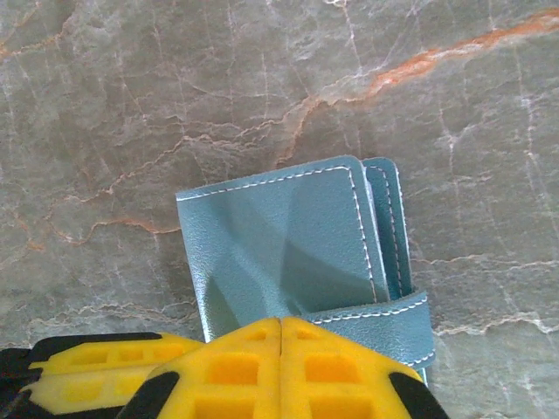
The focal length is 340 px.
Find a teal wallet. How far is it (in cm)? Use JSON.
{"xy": [306, 240], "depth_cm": 10.6}
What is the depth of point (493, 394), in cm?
10.8
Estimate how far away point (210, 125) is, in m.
0.13
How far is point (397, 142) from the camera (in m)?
0.11
